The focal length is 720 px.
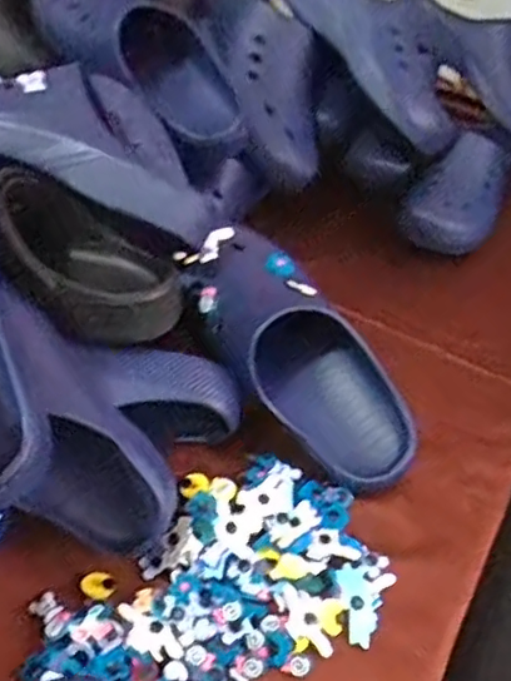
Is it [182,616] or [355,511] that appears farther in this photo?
[355,511]

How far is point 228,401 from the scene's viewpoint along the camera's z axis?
618mm

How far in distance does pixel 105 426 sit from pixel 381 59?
0.579 meters

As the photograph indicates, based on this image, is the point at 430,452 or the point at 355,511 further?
the point at 430,452

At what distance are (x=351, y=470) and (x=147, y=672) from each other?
0.233 meters

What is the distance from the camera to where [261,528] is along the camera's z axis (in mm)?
593

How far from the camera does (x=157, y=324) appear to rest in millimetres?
587

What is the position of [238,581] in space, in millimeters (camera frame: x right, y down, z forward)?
(-14, 191, 558)

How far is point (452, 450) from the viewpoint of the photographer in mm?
679

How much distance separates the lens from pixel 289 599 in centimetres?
55.0

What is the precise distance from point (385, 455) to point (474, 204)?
44.7cm

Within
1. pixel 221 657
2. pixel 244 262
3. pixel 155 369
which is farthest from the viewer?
pixel 244 262

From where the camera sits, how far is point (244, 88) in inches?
33.56

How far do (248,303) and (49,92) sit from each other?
9.40 inches

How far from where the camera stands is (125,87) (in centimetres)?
73.7

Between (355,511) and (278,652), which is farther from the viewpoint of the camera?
(355,511)

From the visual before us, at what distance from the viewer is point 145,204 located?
60.4 centimetres

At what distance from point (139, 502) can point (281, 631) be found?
0.146 metres

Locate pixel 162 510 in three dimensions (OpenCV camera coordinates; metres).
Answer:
(-0.071, 0.128, 0.537)

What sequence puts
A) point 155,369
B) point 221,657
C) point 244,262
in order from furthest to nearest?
point 244,262
point 155,369
point 221,657

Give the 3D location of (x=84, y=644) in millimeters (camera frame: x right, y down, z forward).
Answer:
(-127, 224, 517)

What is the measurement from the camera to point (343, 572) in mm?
570

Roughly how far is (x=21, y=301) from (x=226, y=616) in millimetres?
280
